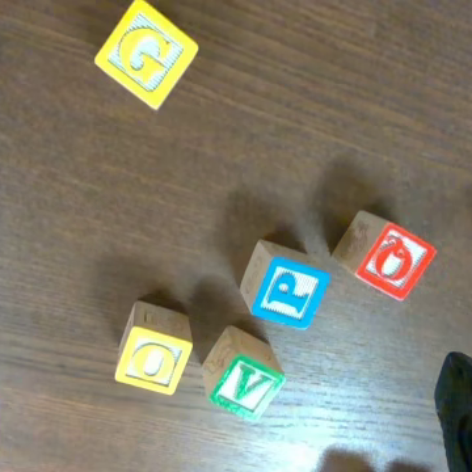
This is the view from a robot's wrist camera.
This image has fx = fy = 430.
Operator: How far does the hand have to reach forward to get level with the cube at (146, 54) in millimetres?
Robot: 112 mm
Operator: left or right for the cube at (146, 54)
Robot: left
Operator: Report the cube at (146, 54)'s offset above or below the gripper's aim line in the tool frame. In millimetres, please.
Robot: up by 63 mm
